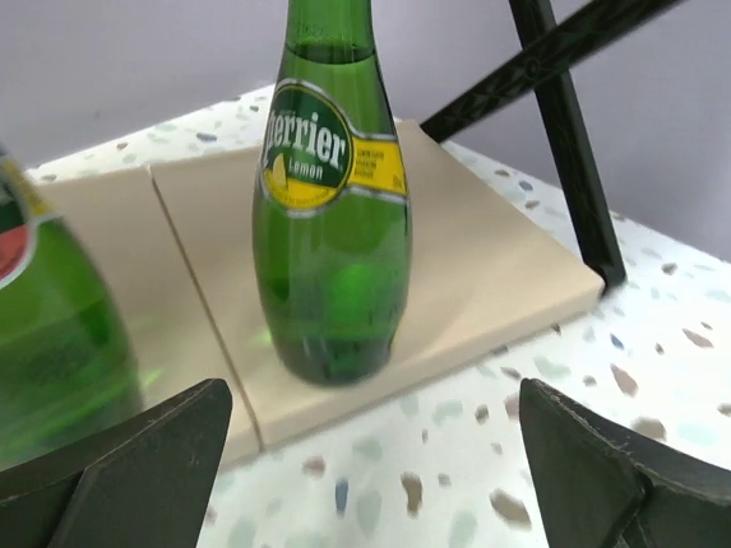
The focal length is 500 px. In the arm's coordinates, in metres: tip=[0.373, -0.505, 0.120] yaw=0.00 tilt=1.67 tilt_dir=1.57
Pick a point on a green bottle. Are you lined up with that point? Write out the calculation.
Green bottle: pixel (332, 203)
Spot straight below the gripper: (363, 540)
Error right in the picture ≈ -0.017 m
Error up in the picture ≈ 0.059 m
Picture right, in the arm's axes = (cos(yaw), sin(yaw)) = (cos(0.00), sin(0.00)) = (1.000, 0.000)
Picture up, in the arm's axes = (-sin(yaw), cos(yaw)) = (0.000, 1.000)
Move = error right × picture right + error up × picture up = -0.017 × (1.000, 0.000) + 0.059 × (0.000, 1.000) = (-0.017, 0.059) m
New position = tip + move = (0.373, -0.505) + (-0.017, 0.059) = (0.356, -0.446) m
Distance to move = √((-0.017)² + 0.059²) = 0.061 m
Lined up (within 0.02 m)? 0.061 ≥ 0.02, so no
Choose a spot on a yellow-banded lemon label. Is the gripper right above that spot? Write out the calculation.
Yellow-banded lemon label: pixel (318, 159)
Spot straight below the gripper: (363, 540)
Error right in the picture ≈ -0.022 m
Error up in the picture ≈ 0.063 m
Picture right, in the arm's axes = (cos(yaw), sin(yaw)) = (cos(0.00), sin(0.00)) = (1.000, 0.000)
Picture up, in the arm's axes = (-sin(yaw), cos(yaw)) = (0.000, 1.000)
Move = error right × picture right + error up × picture up = -0.022 × (1.000, 0.000) + 0.063 × (0.000, 1.000) = (-0.022, 0.063) m
New position = tip + move = (0.373, -0.505) + (-0.022, 0.063) = (0.351, -0.442) m
Distance to move = √((-0.022)² + 0.063²) = 0.067 m
Lined up (within 0.02 m)? 0.067 ≥ 0.02, so no
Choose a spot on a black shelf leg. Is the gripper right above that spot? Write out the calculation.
Black shelf leg: pixel (567, 134)
Spot straight below the gripper: (363, 540)
Error right in the picture ≈ 0.126 m
Error up in the picture ≈ 0.237 m
Picture right, in the arm's axes = (cos(yaw), sin(yaw)) = (cos(0.00), sin(0.00)) = (1.000, 0.000)
Picture up, in the arm's axes = (-sin(yaw), cos(yaw)) = (0.000, 1.000)
Move = error right × picture right + error up × picture up = 0.126 × (1.000, 0.000) + 0.237 × (0.000, 1.000) = (0.126, 0.237) m
New position = tip + move = (0.373, -0.505) + (0.126, 0.237) = (0.499, -0.268) m
Distance to move = √(0.126² + 0.237²) = 0.268 m
Lined up (within 0.02 m)? 0.268 ≥ 0.02, so no
